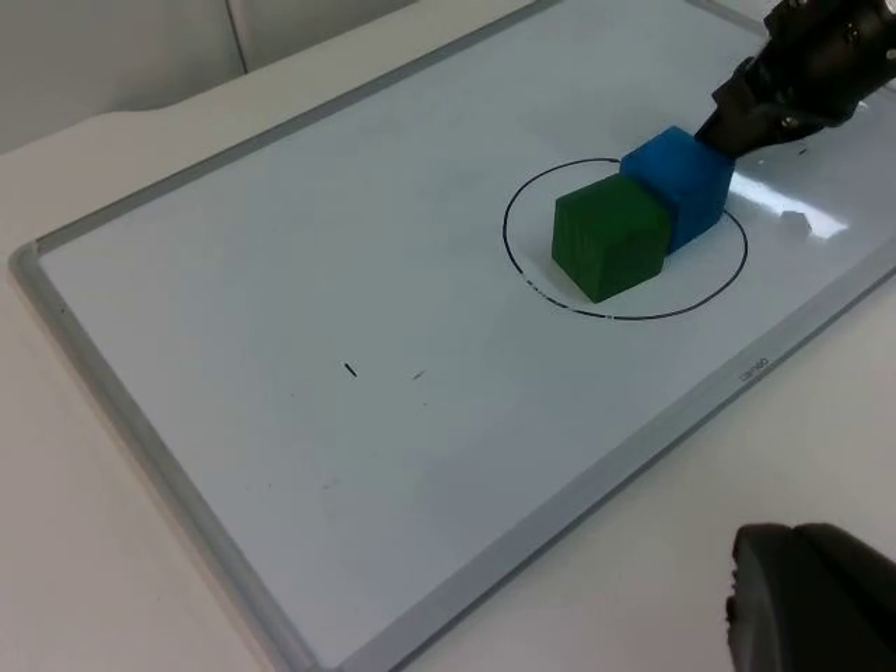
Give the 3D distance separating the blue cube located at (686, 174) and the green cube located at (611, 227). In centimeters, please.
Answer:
The distance is about 6.6 centimeters.
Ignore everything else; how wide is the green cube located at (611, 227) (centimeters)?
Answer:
I'd say 7.3 centimeters.
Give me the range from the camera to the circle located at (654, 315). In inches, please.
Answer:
20.4 inches, roughly.
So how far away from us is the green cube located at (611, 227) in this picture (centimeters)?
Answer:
49.7 centimeters, roughly.
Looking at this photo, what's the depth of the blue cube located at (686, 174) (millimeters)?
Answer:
About 521 millimeters from the camera.
